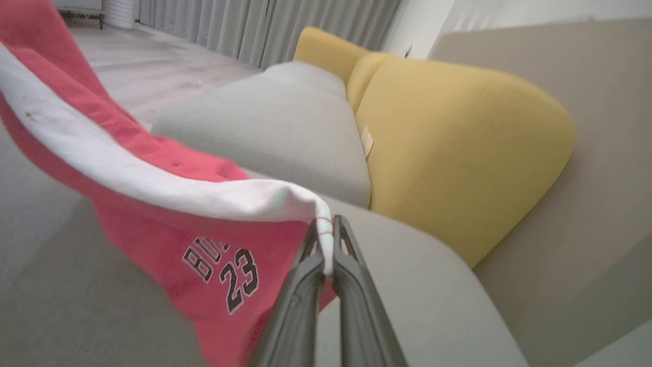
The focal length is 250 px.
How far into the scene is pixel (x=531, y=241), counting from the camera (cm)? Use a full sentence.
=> From the lens, pixel (x=531, y=241) is about 56.1 centimeters away.
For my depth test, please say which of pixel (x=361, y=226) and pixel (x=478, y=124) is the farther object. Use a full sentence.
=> As for pixel (x=361, y=226) and pixel (x=478, y=124), the farther away is pixel (x=478, y=124).
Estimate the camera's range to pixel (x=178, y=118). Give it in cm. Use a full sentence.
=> Pixel (x=178, y=118) has a depth from the camera of 56.9 centimeters.
